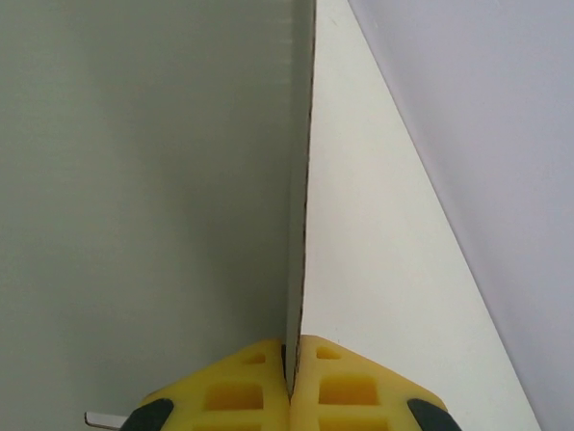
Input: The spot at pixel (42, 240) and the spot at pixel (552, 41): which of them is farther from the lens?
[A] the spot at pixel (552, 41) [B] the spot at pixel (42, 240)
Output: A
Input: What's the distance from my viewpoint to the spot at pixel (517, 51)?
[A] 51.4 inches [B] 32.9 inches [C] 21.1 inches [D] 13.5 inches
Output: D
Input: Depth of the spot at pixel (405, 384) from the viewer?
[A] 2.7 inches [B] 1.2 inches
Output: A
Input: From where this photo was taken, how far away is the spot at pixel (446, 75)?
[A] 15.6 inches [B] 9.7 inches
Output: A
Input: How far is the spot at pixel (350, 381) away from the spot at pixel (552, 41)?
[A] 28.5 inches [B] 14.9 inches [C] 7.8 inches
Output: B
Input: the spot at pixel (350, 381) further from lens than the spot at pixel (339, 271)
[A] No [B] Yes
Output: A
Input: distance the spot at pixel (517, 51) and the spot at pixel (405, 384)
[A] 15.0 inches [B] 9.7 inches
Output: A
